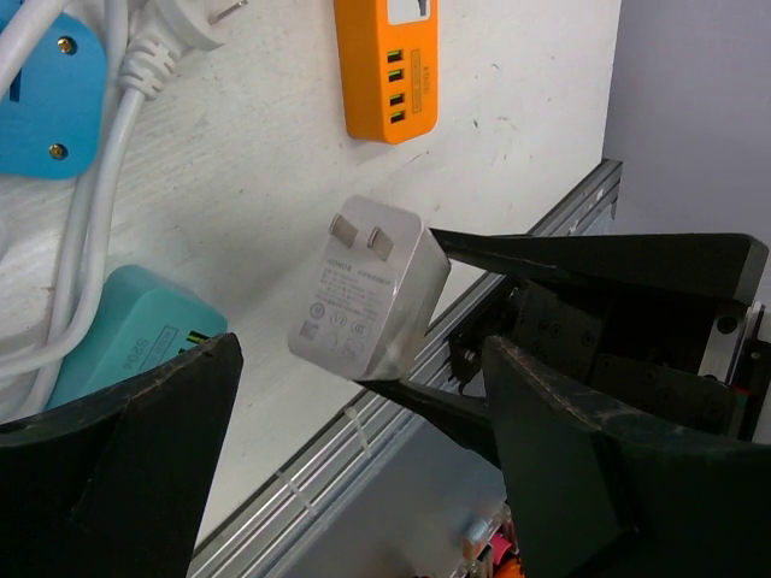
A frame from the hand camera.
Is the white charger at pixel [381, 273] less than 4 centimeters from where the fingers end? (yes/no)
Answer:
yes
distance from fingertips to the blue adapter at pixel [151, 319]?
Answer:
10.3 centimeters
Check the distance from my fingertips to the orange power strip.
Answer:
17.5 centimeters
